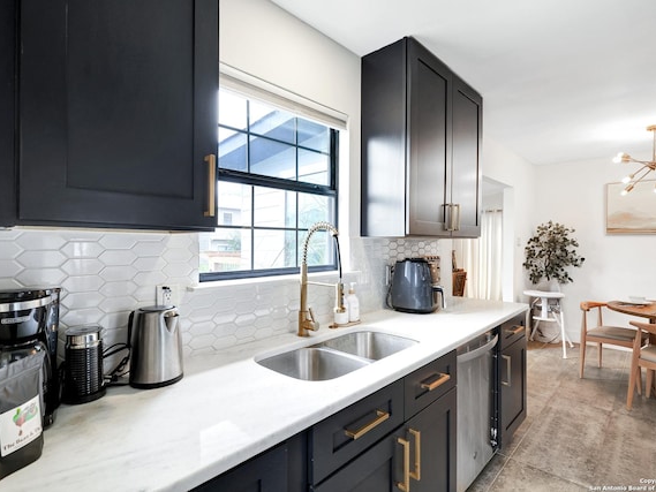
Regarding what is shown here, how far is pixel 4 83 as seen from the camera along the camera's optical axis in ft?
2.23

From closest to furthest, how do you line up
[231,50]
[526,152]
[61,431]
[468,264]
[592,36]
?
1. [61,431]
2. [231,50]
3. [592,36]
4. [526,152]
5. [468,264]

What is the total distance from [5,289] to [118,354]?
369 mm

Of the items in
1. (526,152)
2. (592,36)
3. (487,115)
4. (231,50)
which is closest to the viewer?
(231,50)

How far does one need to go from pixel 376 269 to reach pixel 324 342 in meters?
0.74

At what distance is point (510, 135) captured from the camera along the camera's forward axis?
3.62 metres

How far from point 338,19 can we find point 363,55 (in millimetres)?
392

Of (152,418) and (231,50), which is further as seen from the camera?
(231,50)

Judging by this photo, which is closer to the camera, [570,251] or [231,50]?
[231,50]

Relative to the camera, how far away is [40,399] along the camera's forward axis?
70 cm

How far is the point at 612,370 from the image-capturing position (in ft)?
12.1

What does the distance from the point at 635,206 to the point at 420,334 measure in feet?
14.3

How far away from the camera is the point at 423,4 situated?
160 centimetres

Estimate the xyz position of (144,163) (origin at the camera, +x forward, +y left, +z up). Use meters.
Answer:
(0.87, 0.46, 0.21)

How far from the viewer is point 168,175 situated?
0.92 metres

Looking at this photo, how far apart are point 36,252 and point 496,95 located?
2.89 metres

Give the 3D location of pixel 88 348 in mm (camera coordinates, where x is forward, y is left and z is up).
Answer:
(927, 646, -276)

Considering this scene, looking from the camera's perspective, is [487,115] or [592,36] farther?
[487,115]

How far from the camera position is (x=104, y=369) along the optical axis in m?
1.10

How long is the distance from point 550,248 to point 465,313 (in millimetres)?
3279

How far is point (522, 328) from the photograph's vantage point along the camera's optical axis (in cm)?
239

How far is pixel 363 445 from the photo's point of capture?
1.07 meters

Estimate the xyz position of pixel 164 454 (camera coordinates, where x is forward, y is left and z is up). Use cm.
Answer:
(71, 34, -43)
